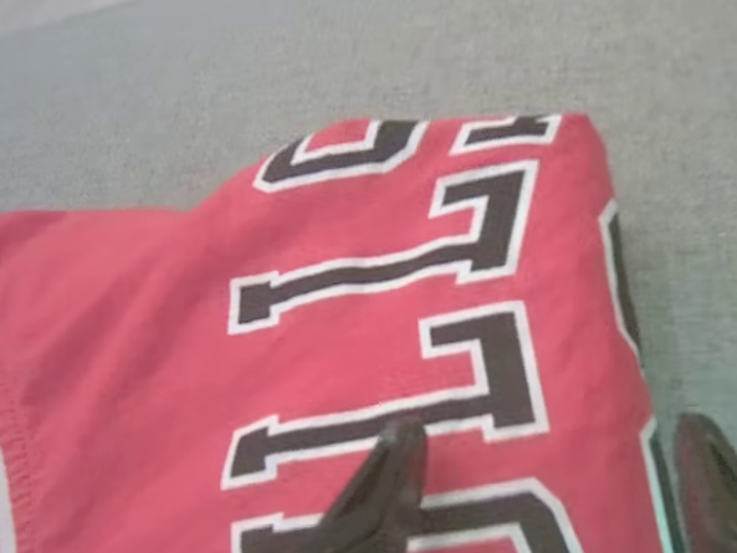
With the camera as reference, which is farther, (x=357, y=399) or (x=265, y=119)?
(x=265, y=119)

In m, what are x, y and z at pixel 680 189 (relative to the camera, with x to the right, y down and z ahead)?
(0.081, -0.025, 0.154)

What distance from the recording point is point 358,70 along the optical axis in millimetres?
240

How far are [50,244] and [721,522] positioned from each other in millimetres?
175

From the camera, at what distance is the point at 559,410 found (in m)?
0.099

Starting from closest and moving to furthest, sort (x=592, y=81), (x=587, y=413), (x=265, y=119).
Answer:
(x=587, y=413), (x=592, y=81), (x=265, y=119)

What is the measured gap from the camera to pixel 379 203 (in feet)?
0.449

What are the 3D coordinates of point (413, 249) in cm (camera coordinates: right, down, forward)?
(0.9, -0.5, 12.9)

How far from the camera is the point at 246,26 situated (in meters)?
0.295

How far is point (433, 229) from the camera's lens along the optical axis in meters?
0.129

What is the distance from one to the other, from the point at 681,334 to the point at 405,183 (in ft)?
0.233

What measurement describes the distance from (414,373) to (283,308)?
34mm

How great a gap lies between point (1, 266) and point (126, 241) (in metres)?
0.042

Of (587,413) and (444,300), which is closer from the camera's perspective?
(587,413)

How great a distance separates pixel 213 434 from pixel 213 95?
0.172m

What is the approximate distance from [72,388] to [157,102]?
0.533 ft

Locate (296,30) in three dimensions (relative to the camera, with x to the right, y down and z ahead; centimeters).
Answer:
(-2.6, -9.6, 27.7)

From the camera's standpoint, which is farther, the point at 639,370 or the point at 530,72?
the point at 530,72

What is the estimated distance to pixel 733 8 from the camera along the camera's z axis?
187 millimetres

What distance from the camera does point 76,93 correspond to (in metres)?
0.319

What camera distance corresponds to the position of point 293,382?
0.126 meters

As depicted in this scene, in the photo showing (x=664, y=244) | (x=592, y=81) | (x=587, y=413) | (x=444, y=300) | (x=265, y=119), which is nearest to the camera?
(x=587, y=413)

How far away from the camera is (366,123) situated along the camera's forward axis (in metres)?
0.145
